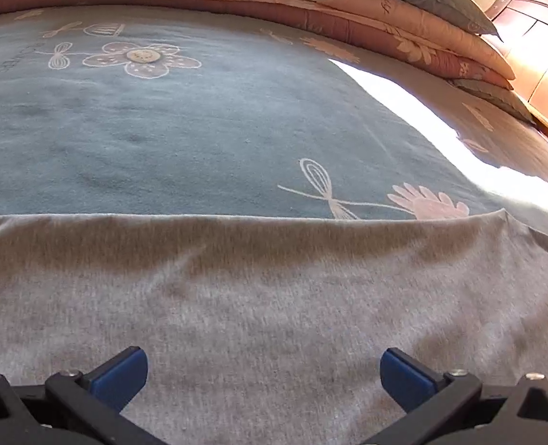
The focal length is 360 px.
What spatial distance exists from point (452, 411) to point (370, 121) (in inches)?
18.75

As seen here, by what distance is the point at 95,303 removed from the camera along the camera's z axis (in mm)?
180

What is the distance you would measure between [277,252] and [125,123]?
8.26 inches

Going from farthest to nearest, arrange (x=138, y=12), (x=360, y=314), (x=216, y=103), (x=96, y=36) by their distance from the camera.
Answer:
(x=138, y=12), (x=96, y=36), (x=216, y=103), (x=360, y=314)

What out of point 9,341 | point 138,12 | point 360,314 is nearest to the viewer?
point 9,341

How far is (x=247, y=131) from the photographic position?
0.36m

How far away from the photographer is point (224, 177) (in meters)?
0.29

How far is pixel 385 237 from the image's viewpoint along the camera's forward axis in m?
0.28

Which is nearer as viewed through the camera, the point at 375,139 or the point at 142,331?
the point at 142,331

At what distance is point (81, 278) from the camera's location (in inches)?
7.39

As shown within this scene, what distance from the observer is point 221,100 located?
41.1cm

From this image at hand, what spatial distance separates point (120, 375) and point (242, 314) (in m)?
0.10

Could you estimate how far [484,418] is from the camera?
75 mm

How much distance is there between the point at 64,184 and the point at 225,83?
0.919 ft

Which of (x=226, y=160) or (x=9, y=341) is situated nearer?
(x=9, y=341)

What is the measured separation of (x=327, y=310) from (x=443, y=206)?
23.7cm

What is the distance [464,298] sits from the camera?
0.26 meters

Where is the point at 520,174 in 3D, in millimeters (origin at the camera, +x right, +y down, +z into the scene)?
(480, -108, 575)

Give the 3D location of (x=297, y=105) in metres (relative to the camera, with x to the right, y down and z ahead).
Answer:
(0.031, -0.156, 0.458)

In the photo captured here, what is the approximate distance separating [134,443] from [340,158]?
1.163 ft

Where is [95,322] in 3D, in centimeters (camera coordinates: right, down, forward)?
(-9.8, 5.2, 17.3)

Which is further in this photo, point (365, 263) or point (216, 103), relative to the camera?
point (216, 103)

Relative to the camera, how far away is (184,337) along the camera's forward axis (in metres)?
0.18
